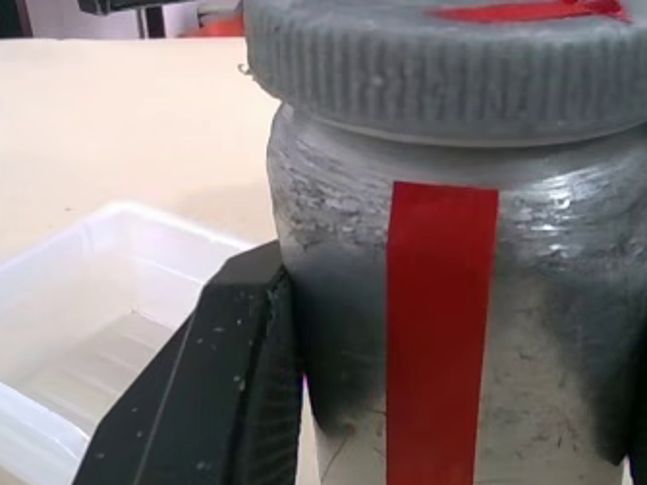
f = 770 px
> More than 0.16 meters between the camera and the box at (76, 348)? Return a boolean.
True
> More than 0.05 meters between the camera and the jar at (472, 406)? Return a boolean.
True
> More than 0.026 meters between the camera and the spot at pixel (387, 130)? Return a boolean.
True
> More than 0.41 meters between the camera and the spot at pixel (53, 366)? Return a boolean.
False
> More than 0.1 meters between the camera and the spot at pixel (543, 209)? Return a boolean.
False
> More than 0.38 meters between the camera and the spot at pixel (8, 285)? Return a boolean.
False
